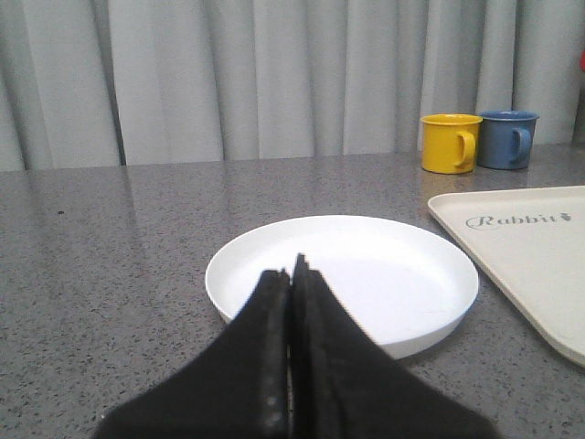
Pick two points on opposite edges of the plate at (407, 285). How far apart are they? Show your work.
Physical size ≈ 18.0 cm
Edge pixels: (218, 251), (469, 305)
Size in pixels = √((469 - 218)² + (305 - 251)²) = 257 px
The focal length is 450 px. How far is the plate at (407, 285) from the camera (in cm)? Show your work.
Distance from the camera = focal length × physical size / size in pixels = 450 × 18.0 / 257 = 31.5 cm
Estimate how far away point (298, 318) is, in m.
0.103
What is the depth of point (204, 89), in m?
0.678
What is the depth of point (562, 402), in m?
0.214
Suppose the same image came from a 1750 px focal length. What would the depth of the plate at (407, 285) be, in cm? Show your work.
Distance from the camera = focal length × physical size / size in pixels = 1750 × 18.0 / 257 = 122.6 cm
